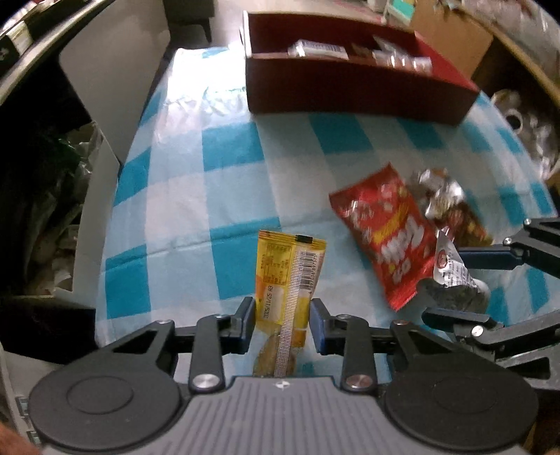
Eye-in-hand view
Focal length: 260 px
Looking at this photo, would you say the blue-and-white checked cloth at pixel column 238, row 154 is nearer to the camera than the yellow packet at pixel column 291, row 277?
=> no
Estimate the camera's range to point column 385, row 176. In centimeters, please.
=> around 21 centimeters
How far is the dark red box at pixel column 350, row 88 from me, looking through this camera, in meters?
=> around 0.22 meters
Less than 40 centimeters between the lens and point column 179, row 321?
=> yes
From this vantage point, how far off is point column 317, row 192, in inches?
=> around 9 inches
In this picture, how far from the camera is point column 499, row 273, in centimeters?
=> around 21 centimeters
